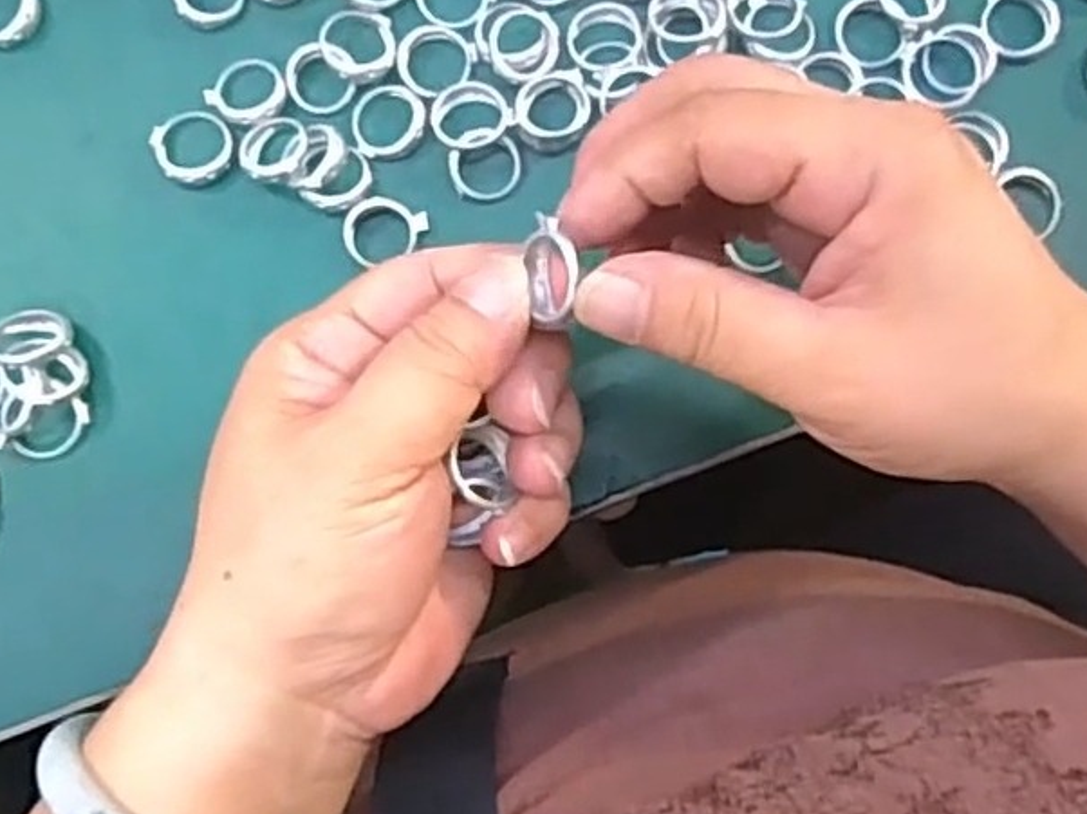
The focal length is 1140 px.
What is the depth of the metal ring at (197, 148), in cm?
31.7
